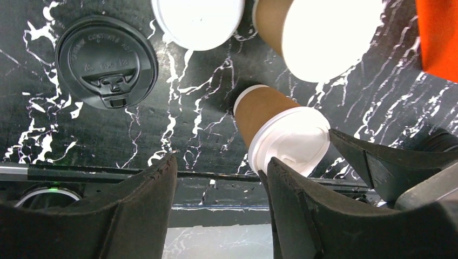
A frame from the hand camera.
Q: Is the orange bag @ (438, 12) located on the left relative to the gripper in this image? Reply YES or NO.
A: NO
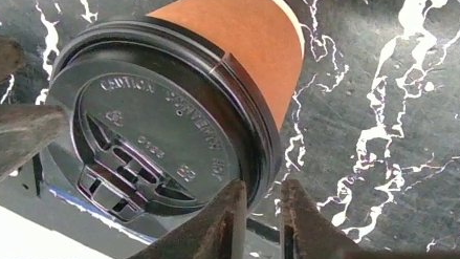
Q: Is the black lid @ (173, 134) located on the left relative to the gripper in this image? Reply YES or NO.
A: YES
